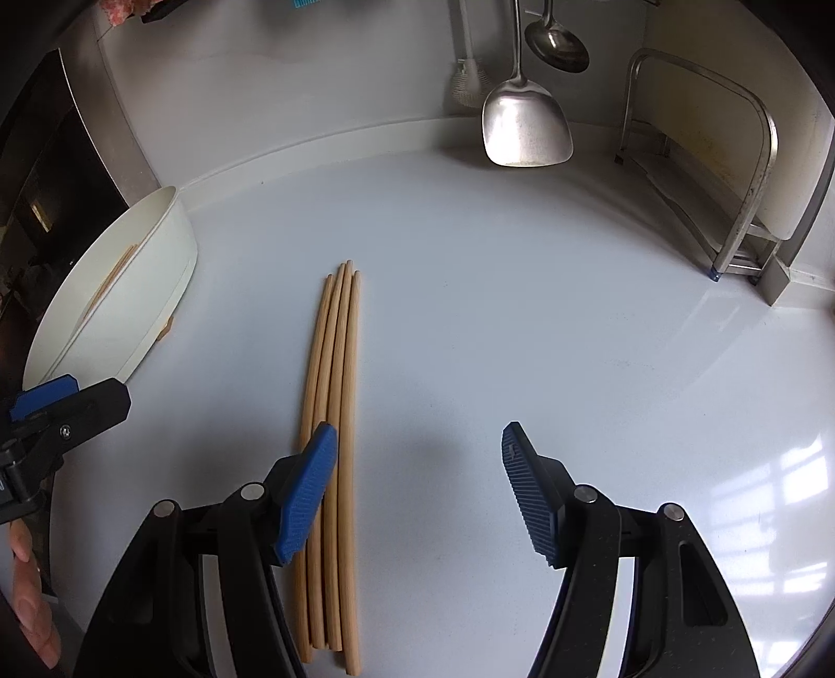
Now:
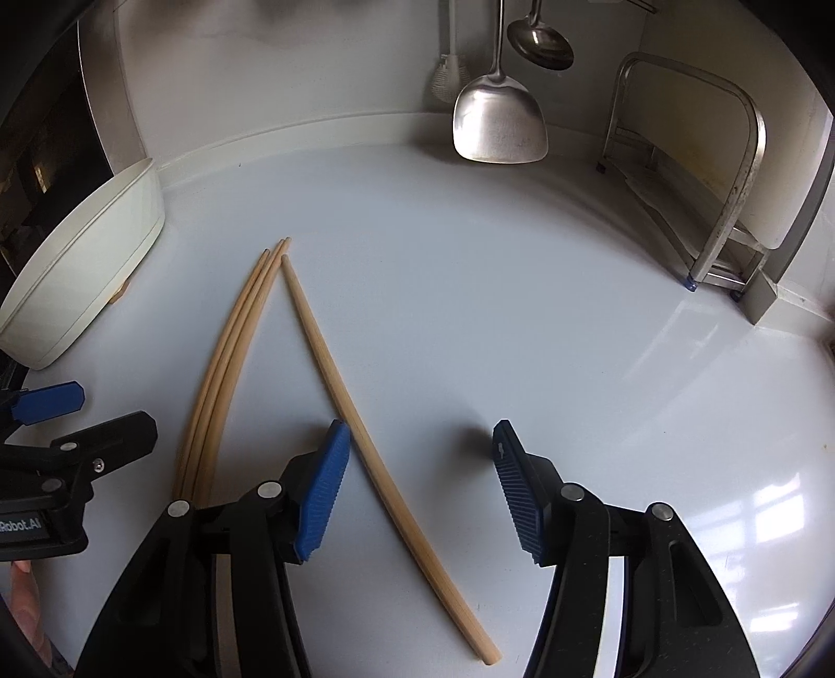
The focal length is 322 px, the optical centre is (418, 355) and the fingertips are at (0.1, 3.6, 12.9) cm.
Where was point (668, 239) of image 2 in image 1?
[691, 233]
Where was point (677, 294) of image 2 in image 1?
[701, 285]
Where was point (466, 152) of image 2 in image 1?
[498, 158]
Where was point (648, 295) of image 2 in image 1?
[670, 287]
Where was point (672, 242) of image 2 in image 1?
[695, 236]
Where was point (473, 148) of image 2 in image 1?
[504, 154]
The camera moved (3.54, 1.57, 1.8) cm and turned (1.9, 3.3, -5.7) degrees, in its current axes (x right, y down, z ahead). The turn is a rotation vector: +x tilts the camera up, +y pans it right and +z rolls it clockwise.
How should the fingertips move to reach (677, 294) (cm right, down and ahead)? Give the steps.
In image 1: (701, 285)
Lens distortion: noticeable, but triangulation still works here
Without the rotation = (701, 285) rotated by (-1.9, -3.3, 5.7) degrees = (673, 325)
Shift in y = 325 - 294 = 31 px
Pixels from centre = 325 - 355 = -30 px
Depth = (focal length · move down - pixels from centre · move ahead) / shift = (322 · 1.57 - (-30) · 1.8) / 31 = (505.54 - (-54)) / 31 = 559.54 / 31 = 18.0 cm
Right of the camera ≈ 19.4 cm
Down from the camera ≈ -4.6 cm
Offset = (right, down, depth) - fingertips = (19.4, -4.6, 18.0) - (0.1, 3.6, 12.9) = (19.3, -8.2, 5.1) cm
Between the fingers? no
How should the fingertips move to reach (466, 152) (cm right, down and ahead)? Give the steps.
In image 1: (498, 158)
Lens distortion: noticeable, but triangulation still works here
Without the rotation = (498, 158) rotated by (-1.9, -3.3, 5.7) degrees = (495, 183)
Shift in y = 183 - 152 = 31 px
Pixels from centre = 183 - 355 = -172 px
Depth = (focal length · move down - pixels from centre · move ahead) / shift = (322 · 1.57 - (-172) · 1.8) / 31 = (505.54 - (-309.6)) / 31 = 815.14 / 31 = 26.3 cm
Right of the camera ≈ 4.7 cm
Down from the camera ≈ -19.6 cm
Offset = (right, down, depth) - fingertips = (4.7, -19.6, 26.3) - (0.1, 3.6, 12.9) = (4.6, -23.2, 13.4) cm
Between the fingers? no
